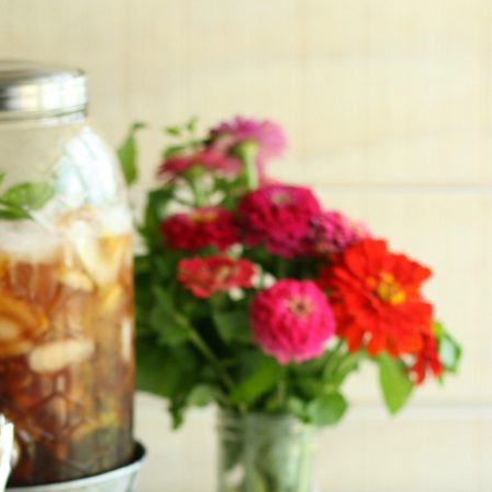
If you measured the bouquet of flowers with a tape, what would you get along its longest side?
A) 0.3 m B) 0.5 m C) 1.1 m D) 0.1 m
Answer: A)
